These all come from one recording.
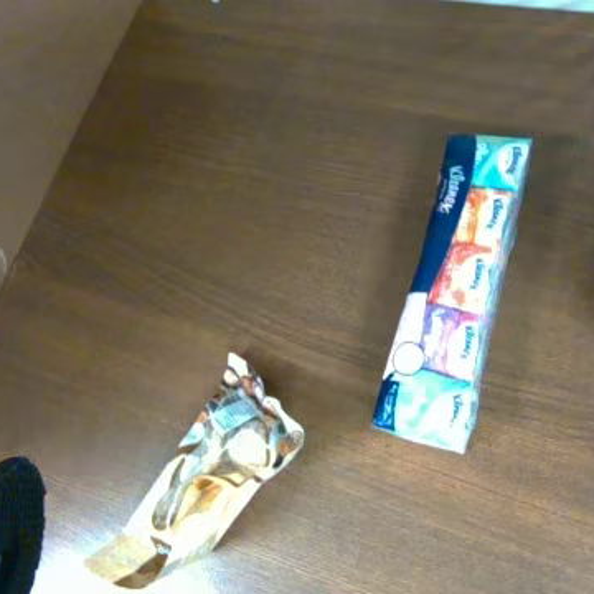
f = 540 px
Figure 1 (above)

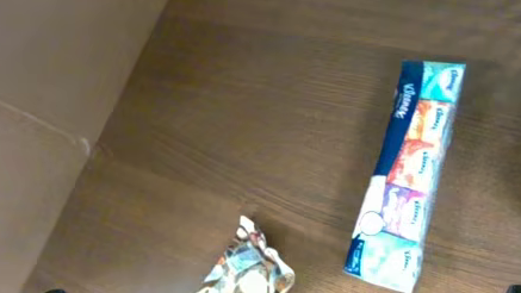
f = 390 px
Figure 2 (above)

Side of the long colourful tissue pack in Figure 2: right.
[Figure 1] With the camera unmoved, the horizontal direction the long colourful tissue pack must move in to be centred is left.
